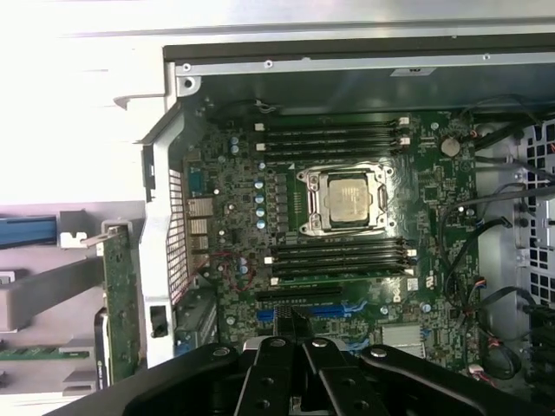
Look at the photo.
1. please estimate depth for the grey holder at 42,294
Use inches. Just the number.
10.6
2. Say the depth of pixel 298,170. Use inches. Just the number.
14.1
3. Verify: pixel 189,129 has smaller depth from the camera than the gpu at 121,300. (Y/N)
Y
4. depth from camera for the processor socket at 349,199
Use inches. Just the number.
14.0
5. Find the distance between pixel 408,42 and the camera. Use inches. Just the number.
8.2
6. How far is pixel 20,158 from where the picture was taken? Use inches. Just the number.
14.6
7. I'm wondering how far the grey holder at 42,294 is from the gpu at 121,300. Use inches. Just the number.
2.6
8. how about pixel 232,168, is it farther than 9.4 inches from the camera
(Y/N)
Y
